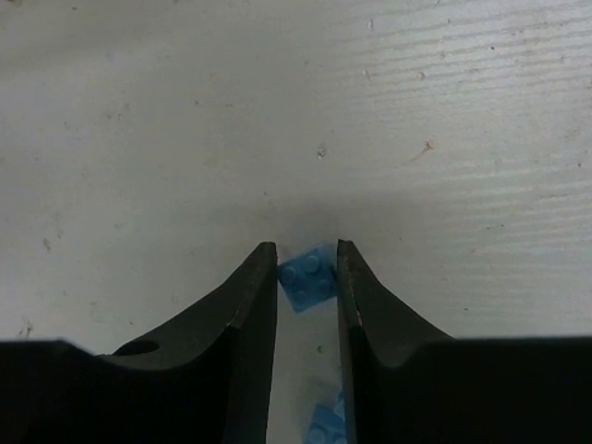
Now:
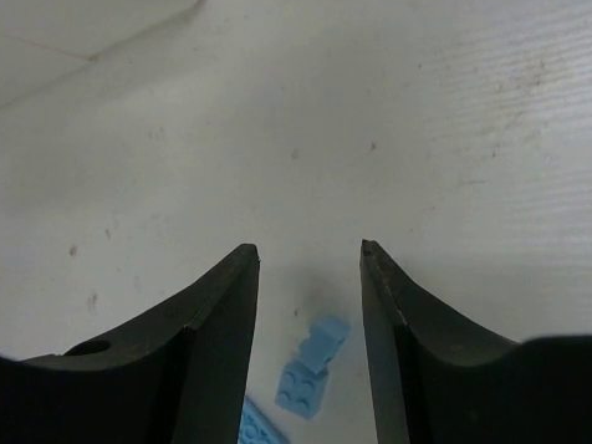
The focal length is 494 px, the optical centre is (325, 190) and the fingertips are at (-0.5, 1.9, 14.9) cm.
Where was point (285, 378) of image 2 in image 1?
[314, 433]
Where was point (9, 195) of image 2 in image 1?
out of view
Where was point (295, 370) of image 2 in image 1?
[326, 422]
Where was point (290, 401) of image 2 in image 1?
out of view
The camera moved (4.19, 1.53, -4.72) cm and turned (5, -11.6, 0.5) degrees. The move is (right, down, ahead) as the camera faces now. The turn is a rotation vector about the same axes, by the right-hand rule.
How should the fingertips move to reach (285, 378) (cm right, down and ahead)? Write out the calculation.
In image 1: (314, 433)
Lens distortion: small
With the camera's turn undone = (314, 433) rotated by (-5, 11.6, -0.5) degrees = (420, 494)
Parallax in x = 420 - 285 = 135 px
Pixels from centre = 420 - 325 = 95 px
Depth = (focal length · move right - pixels from centre · move ahead) / parallax = (494 · 4.19 - 95 · (-4.72)) / 135 = (2069.86 - (-448.4)) / 135 = 2518.26 / 135 = 18.7 cm
Right of the camera = (x - centre x) · depth / focal length = (285 - 325) · 18.7 / 494 = -1.5 cm
Down from the camera = (y - centre y) · depth / focal length = (378 - 190) · 18.7 / 494 = 7.1 cm
Offset = (right, down, depth) - fingertips = (-1.5, 7.1, 18.7) - (-0.5, 1.9, 14.9) = (-1.0, 5.2, 3.8) cm
Between the fingers? no
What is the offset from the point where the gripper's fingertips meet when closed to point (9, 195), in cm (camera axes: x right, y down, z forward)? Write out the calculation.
In image 1: out of view, so can't triangulate
Depth ≈ 26.0 cm
Right of the camera ≈ -16.9 cm
Down from the camera ≈ 0.3 cm
Offset = (right, down, depth) - fingertips = (-16.9, 0.3, 26.0) - (-0.5, 1.9, 14.9) = (-16.4, -1.6, 11.1) cm
Between the fingers? no
